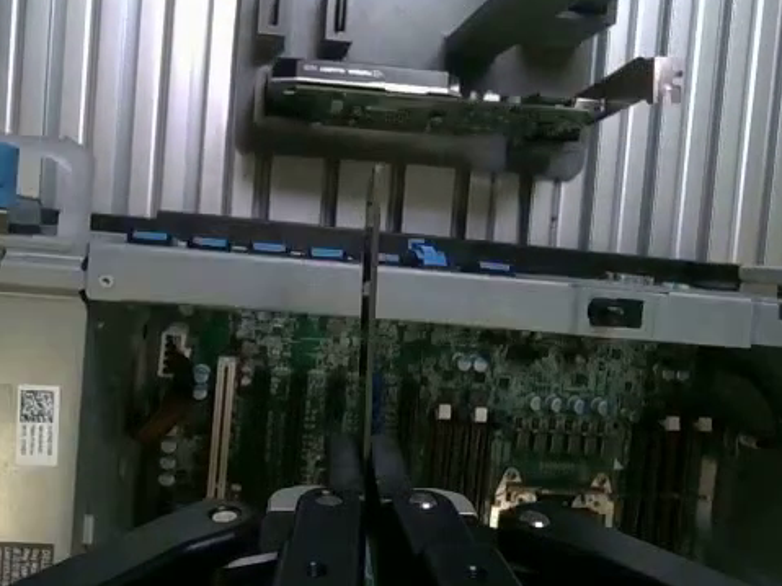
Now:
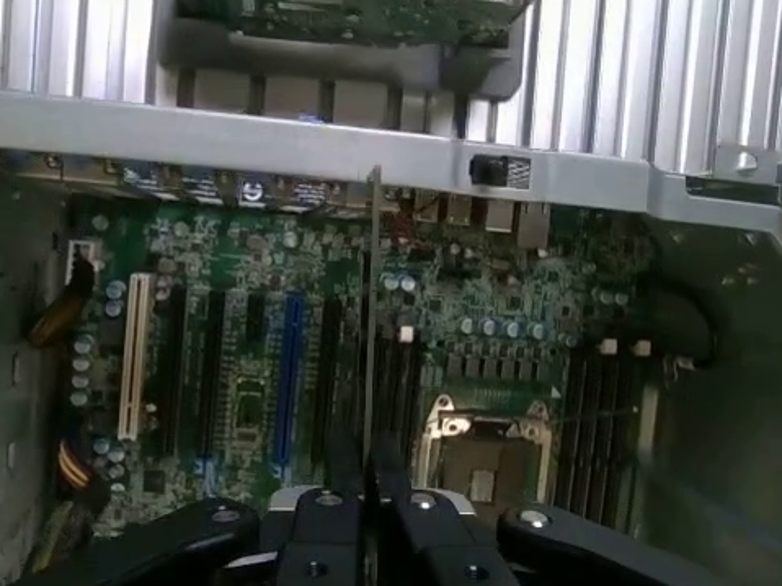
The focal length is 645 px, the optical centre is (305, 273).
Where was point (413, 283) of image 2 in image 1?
[485, 363]
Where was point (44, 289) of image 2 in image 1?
[138, 381]
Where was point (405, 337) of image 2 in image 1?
[480, 417]
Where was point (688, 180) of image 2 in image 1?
[781, 307]
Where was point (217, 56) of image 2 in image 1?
[295, 143]
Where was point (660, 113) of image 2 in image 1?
[715, 190]
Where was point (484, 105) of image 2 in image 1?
[548, 185]
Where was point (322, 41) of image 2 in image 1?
[397, 131]
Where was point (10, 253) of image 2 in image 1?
[122, 361]
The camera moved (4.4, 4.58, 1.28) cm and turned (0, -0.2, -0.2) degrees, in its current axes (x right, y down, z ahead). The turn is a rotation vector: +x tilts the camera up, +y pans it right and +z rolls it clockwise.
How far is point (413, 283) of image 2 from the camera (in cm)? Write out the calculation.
In image 1: (485, 363)
Lens distortion: small
With the camera's turn undone = (485, 363) rotated by (0, 0.2, 0.2) degrees = (487, 364)
Shift in y = 364 − 283 = 81 px
Pixels from centre = 364 − 273 = 91 px
Depth = (focal length × move down − pixels from centre × move ahead) ÷ shift = (645 × 4.58 − 91 × 1.28) ÷ 81 = (2954.1 − 116.48) ÷ 81 = 2837.62 ÷ 81 = 35.0 cm
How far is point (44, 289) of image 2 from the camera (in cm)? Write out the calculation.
In image 1: (138, 381)
Lens distortion: small
With the camera's turn undone = (138, 381) rotated by (0, 0.2, 0.2) degrees = (140, 380)
Shift in x = 140 − 44 = 96 px
Pixels from centre = 140 − 305 = -165 px
Depth = (focal length × move right − pixels from centre × move ahead) ÷ shift = (645 × 4.4 − (-165) × 1.28) ÷ 96 = (2838 − (-211.2)) ÷ 96 = 3049.2 ÷ 96 = 31.8 cm
